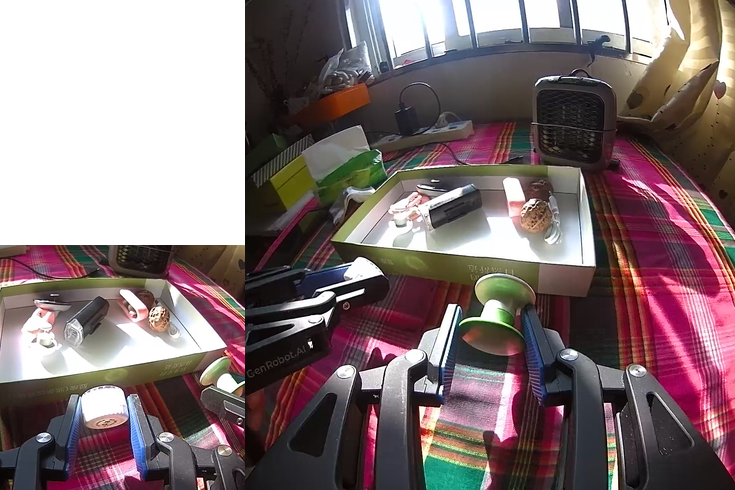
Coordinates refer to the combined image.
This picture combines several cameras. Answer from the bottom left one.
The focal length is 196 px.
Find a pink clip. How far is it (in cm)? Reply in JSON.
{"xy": [132, 309], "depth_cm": 25.0}
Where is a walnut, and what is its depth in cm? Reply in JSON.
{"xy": [159, 317], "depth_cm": 22.3}
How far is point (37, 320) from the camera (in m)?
0.19
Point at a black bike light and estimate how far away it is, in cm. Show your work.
Pixel: (86, 322)
Opposite edges: (77, 312), (95, 330)
Apparent size = √((95 − 77)² + (330 − 312)²) = 25 px
Actual size ≈ 2.7 cm
Depth = focal length × actual size / apparent size = 196 × 2.7 / 25 = 21.2 cm
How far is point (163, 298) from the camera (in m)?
0.29
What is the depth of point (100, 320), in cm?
22.2
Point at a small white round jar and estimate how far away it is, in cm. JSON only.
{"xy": [103, 406], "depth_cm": 10.5}
